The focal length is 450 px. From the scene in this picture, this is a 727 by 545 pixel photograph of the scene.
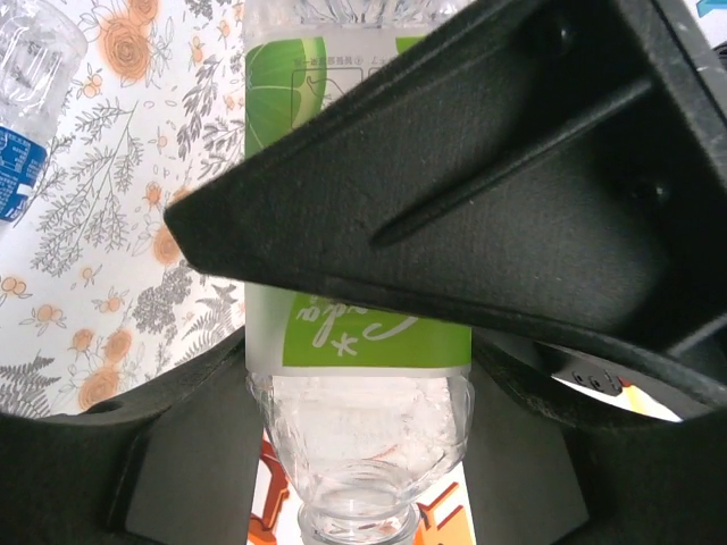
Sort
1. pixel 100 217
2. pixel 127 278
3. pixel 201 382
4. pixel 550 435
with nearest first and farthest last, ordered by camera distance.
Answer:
pixel 550 435, pixel 201 382, pixel 100 217, pixel 127 278

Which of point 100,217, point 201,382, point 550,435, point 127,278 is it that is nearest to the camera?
point 550,435

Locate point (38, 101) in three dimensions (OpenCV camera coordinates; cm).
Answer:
(-22.1, -11.4, 29.8)

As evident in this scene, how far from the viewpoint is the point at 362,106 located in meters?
0.076

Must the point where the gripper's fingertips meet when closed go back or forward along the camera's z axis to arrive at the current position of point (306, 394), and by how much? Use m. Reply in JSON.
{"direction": "back", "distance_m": 0.048}

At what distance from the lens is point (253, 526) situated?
693 millimetres

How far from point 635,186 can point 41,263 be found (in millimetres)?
378

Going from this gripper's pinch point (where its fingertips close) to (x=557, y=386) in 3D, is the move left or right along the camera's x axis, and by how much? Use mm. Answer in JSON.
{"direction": "right", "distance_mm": 40}

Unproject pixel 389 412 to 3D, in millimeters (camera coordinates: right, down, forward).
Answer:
(5, 33, 102)

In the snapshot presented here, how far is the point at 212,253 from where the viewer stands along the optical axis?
77 millimetres

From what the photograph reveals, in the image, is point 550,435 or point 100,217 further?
point 100,217

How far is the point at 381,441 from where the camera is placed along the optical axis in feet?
0.345

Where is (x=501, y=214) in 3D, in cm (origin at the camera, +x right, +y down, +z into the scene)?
(2.4, -1.0, 8.0)

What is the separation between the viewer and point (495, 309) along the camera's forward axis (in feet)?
0.264

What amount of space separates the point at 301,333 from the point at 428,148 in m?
0.047

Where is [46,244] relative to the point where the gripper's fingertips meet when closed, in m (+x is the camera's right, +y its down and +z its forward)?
(-0.234, -0.038, 0.177)

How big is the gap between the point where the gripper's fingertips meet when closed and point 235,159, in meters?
0.408

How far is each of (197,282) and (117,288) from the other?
10.1 cm

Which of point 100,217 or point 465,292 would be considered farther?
point 100,217

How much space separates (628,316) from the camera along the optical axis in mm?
82

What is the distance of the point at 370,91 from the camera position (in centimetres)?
7.6

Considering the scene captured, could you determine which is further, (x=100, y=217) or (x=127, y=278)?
(x=127, y=278)

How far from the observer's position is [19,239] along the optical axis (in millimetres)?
307

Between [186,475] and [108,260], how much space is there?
35.9 cm

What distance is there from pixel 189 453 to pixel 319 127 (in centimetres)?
6.1

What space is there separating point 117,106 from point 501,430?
1.255 feet

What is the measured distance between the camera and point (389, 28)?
89 mm
